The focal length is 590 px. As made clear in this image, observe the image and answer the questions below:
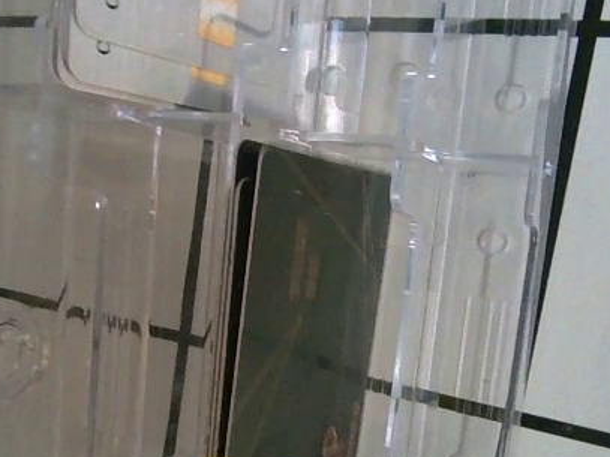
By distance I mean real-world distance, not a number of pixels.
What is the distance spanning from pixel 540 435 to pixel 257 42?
4.79 inches

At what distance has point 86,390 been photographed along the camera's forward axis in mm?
200

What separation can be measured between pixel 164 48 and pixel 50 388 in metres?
0.154

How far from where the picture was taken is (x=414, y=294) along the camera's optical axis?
16.7cm

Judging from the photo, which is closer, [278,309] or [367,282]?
[278,309]

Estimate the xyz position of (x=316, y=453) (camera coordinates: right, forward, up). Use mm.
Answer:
(3, 132, -51)

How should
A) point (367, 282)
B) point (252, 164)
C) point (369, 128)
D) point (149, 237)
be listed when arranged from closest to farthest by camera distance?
point (252, 164), point (367, 282), point (369, 128), point (149, 237)

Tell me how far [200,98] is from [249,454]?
6.6cm

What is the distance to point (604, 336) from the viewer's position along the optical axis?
15.4 centimetres

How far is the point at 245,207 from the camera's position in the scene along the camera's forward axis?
0.333ft

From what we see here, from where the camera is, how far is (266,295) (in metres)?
0.107

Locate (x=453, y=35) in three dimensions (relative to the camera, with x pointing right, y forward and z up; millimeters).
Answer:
(38, 165, 50)

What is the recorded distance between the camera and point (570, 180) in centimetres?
15.7

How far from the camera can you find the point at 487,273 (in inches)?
6.38

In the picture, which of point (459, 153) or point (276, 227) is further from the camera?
point (459, 153)

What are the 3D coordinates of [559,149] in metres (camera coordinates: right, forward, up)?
(0.063, 0.158, 0.019)

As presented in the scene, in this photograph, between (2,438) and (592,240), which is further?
(2,438)

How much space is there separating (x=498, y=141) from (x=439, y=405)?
0.072m

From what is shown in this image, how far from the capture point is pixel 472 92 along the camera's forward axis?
16.3 cm

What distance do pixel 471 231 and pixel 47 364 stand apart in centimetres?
15.2

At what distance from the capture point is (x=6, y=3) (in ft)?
0.690

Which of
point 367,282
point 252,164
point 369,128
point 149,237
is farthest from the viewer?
point 149,237

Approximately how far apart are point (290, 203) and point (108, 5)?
0.147ft
